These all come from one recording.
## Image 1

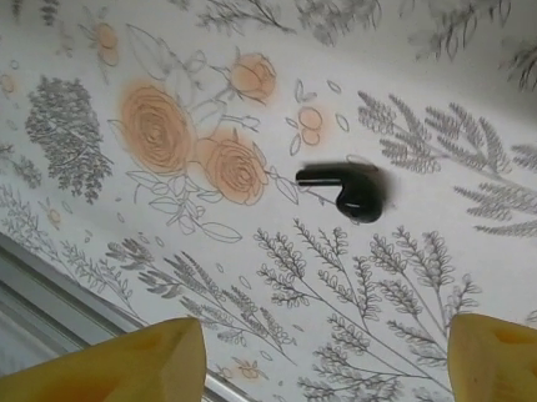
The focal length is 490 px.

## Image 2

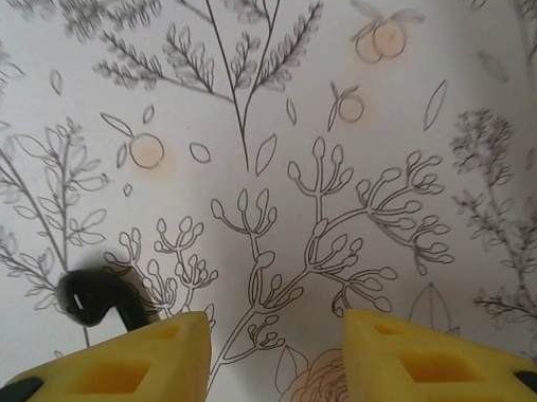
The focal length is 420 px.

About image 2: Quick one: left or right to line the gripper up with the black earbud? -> Left.
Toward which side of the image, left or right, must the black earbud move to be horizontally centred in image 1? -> Left.
